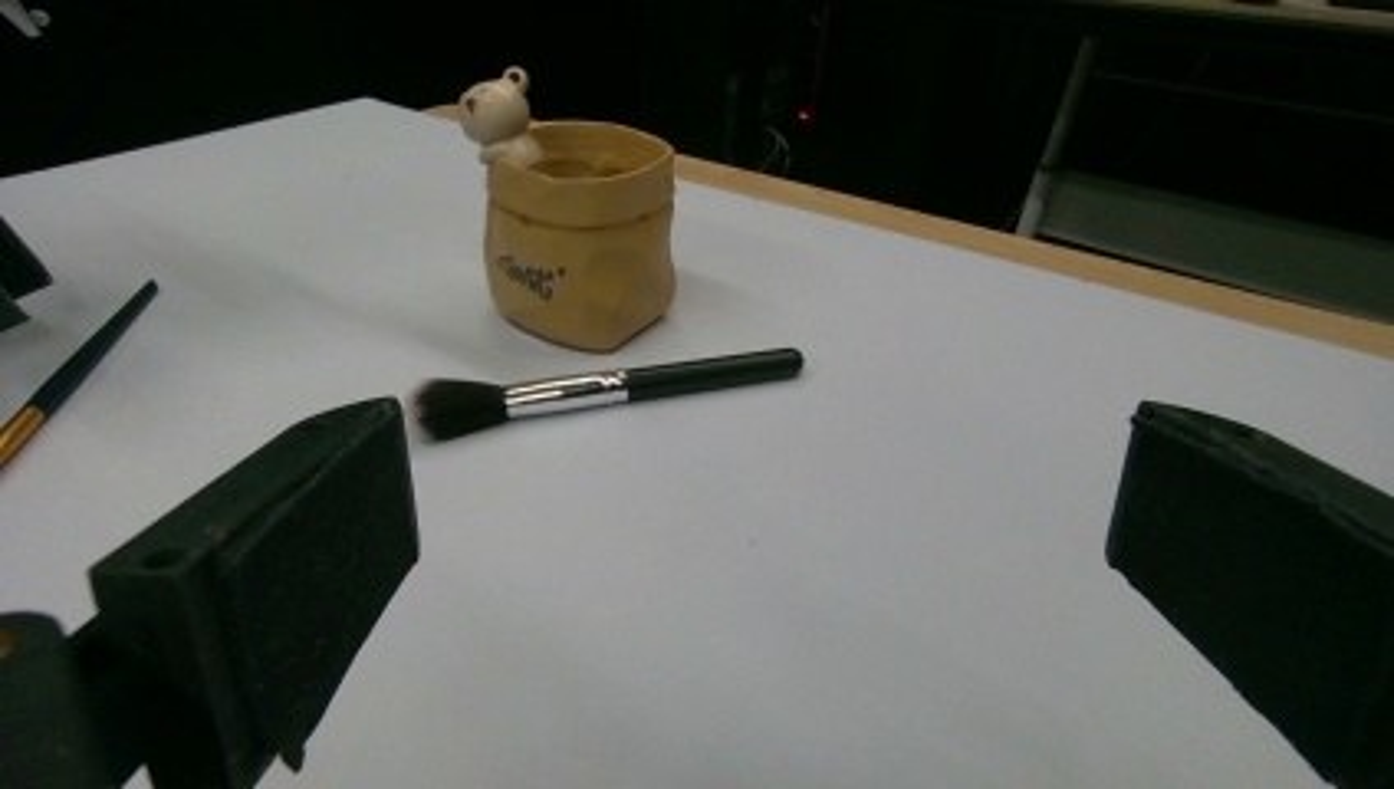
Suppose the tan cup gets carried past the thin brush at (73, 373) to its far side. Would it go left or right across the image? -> Left
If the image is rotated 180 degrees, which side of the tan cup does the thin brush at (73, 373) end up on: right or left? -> Right
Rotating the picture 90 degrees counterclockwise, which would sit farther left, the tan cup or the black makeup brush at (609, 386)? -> The tan cup
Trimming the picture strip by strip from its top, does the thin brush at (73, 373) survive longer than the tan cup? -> Yes
